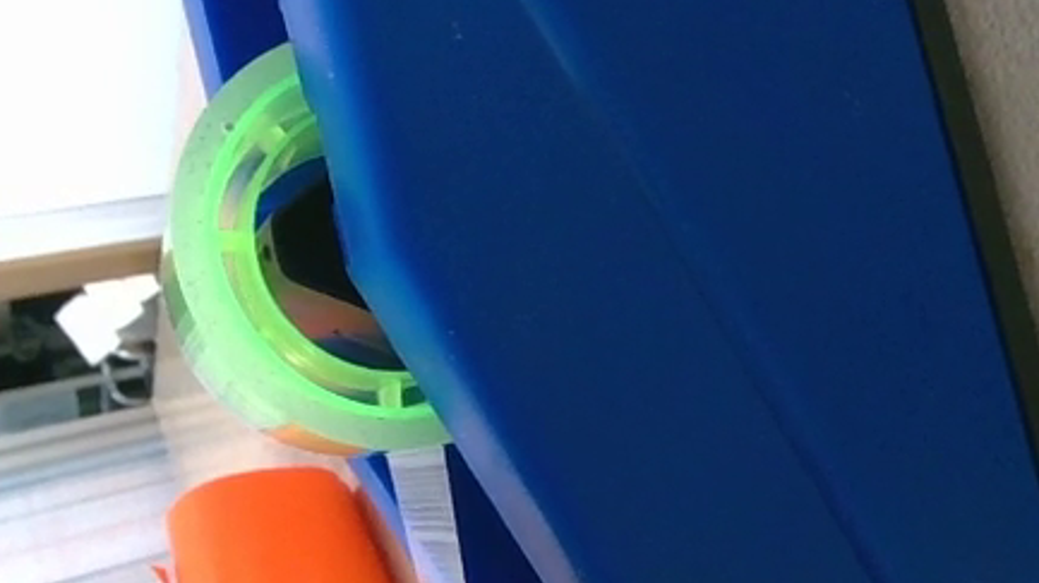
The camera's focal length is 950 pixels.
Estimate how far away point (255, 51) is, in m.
0.114
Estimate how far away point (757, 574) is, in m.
0.083
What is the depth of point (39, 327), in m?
3.439
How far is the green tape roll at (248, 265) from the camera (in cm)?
8.9
